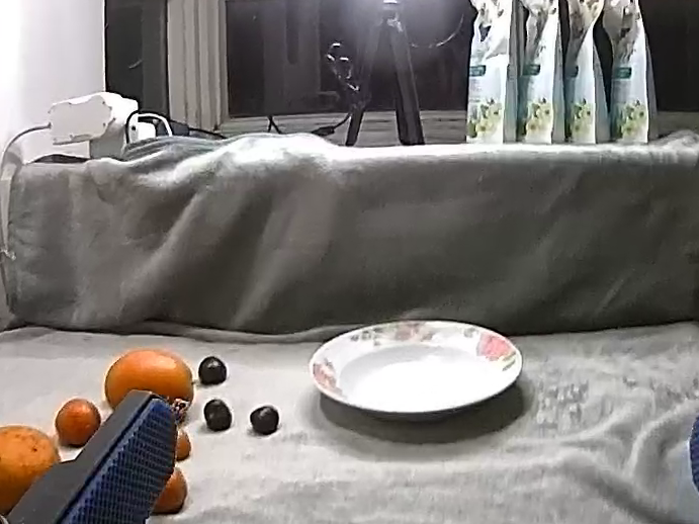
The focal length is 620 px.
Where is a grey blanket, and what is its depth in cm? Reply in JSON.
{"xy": [264, 236], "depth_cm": 64.5}
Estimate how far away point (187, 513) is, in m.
0.348
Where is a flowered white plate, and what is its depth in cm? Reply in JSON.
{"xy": [405, 368], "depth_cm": 56.0}
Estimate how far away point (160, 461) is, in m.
0.101
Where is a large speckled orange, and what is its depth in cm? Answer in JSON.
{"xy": [6, 459], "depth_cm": 31.5}
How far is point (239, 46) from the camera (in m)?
1.411
